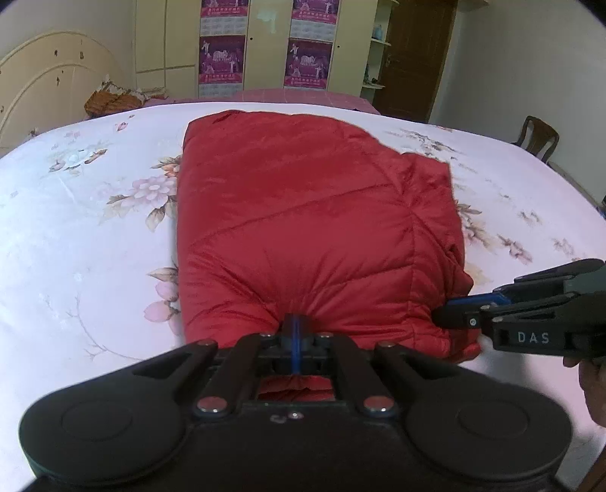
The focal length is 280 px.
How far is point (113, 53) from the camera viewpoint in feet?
4.349

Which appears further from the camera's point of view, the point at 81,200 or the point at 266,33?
the point at 266,33

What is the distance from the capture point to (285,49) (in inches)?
78.95

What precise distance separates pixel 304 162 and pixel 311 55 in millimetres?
2516

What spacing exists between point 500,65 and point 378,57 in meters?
1.348

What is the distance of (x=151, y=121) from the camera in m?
0.486

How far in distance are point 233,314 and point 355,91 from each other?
110.86 inches

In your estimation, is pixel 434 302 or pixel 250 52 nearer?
pixel 434 302

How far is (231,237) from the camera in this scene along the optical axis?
0.168 meters

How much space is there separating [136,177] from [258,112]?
0.602ft

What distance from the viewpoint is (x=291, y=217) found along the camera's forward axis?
176mm

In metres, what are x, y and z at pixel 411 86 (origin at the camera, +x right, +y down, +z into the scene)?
(1.337, -2.009, 2.748)

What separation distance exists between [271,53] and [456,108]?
2191 millimetres

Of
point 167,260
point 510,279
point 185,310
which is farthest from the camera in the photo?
point 510,279

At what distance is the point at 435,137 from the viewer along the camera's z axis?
2.079ft

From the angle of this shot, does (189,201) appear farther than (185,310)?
Yes

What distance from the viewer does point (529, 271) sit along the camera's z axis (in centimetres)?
28.9

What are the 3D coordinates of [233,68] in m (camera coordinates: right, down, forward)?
(-0.579, -1.639, 2.051)

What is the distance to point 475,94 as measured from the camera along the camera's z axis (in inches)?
89.66

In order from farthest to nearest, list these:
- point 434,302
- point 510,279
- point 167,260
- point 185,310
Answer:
point 510,279 > point 167,260 > point 434,302 > point 185,310

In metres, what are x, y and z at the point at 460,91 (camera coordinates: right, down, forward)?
(1.872, -1.898, 2.490)

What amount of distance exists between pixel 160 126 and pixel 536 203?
2.728 feet

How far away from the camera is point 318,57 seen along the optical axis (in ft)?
6.867
